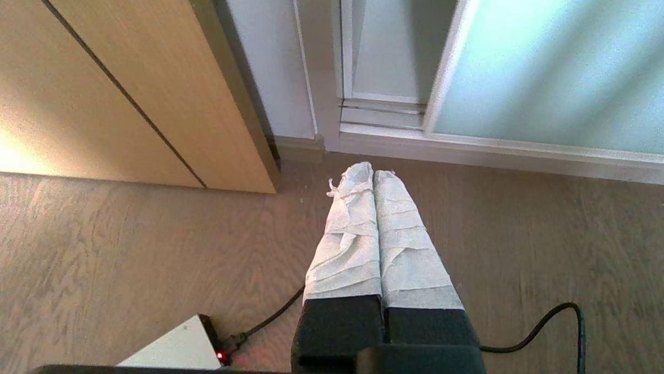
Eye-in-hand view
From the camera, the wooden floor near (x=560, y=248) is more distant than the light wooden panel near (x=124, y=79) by 0.21 meters.
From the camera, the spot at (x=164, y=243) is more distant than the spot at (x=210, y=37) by 0.32 meters.
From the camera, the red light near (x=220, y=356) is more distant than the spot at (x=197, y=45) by 0.18 meters.
